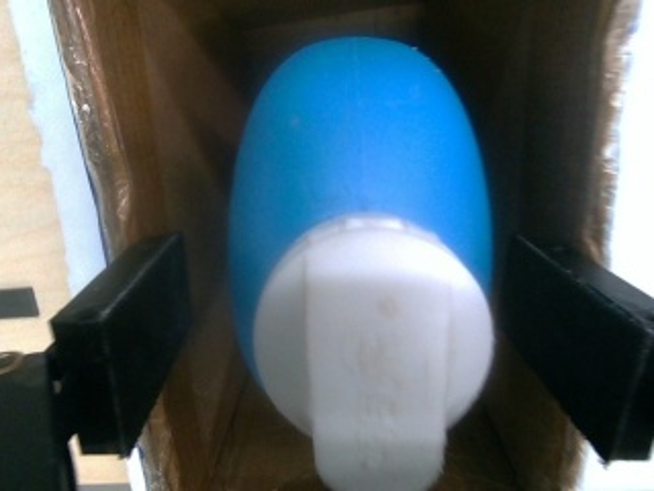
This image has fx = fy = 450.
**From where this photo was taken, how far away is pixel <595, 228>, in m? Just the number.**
0.076

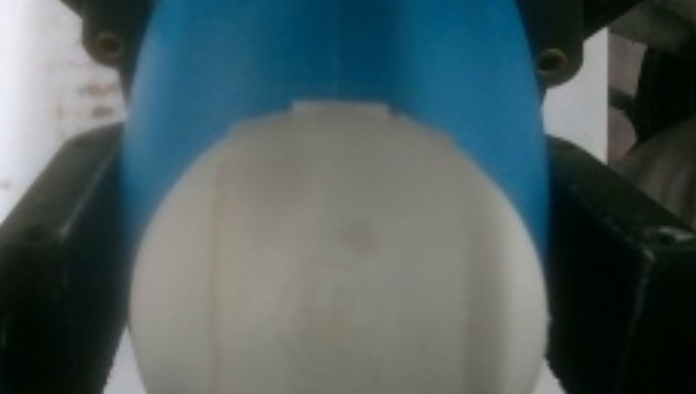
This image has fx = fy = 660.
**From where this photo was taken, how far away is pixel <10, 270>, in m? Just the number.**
0.066

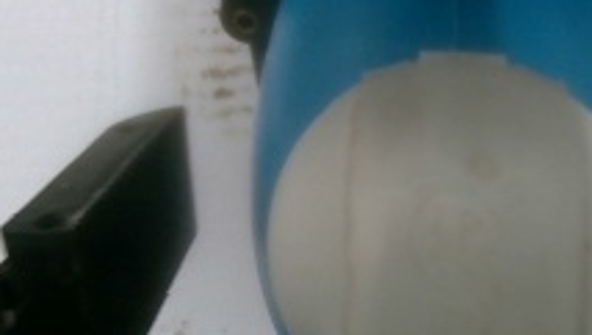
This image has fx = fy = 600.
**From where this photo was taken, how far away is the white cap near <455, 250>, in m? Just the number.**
0.042

